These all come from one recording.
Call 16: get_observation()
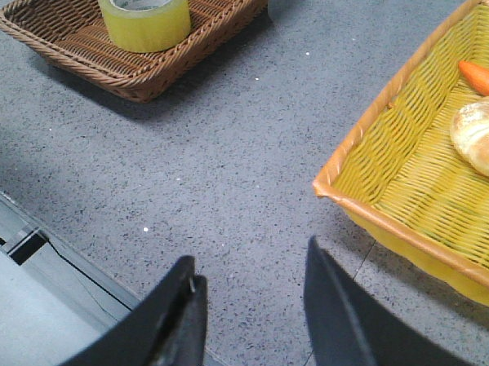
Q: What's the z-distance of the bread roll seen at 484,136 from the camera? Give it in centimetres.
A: around 36.7 cm
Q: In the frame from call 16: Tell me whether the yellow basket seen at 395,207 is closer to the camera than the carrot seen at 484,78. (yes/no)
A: yes
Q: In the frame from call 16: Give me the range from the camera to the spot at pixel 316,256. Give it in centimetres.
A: around 10.9 cm
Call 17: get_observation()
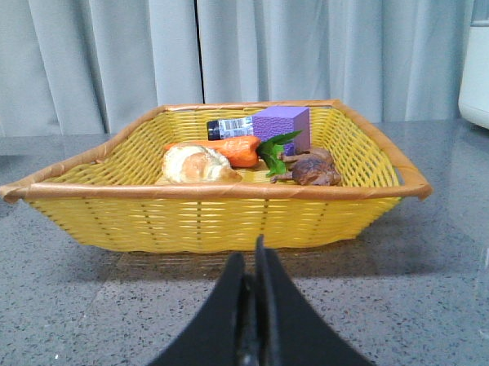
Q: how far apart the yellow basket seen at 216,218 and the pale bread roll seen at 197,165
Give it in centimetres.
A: around 15.3 cm
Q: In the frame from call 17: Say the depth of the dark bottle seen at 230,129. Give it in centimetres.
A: around 57.0 cm
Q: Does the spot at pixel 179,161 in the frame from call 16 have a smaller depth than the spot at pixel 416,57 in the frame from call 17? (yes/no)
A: yes
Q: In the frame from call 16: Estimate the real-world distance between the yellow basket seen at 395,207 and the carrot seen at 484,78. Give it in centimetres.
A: around 20.9 cm
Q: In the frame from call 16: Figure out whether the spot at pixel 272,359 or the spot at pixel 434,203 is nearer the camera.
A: the spot at pixel 272,359
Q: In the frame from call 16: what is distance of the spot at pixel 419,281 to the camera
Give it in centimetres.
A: around 33.5 cm
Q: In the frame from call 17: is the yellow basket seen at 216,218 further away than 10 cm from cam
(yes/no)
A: yes
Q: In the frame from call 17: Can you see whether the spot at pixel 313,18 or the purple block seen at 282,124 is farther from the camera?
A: the spot at pixel 313,18
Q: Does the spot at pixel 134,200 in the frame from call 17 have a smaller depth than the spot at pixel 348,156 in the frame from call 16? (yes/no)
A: yes
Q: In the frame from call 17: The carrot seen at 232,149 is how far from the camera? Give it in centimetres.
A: around 50.8 cm
